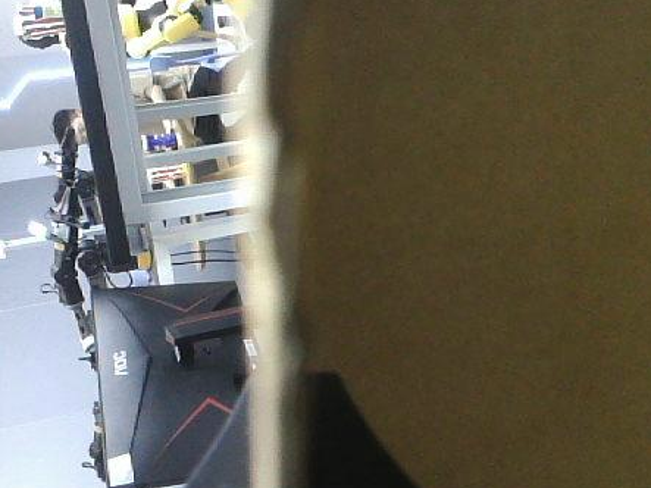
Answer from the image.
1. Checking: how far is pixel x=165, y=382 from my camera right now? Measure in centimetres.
146.1 cm
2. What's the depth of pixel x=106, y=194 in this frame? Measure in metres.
1.712 m
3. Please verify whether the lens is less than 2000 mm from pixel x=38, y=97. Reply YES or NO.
NO
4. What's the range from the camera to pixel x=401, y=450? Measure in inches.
6.9 in
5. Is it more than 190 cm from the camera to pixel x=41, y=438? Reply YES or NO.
YES
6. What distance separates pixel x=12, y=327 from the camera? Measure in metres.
3.020 m
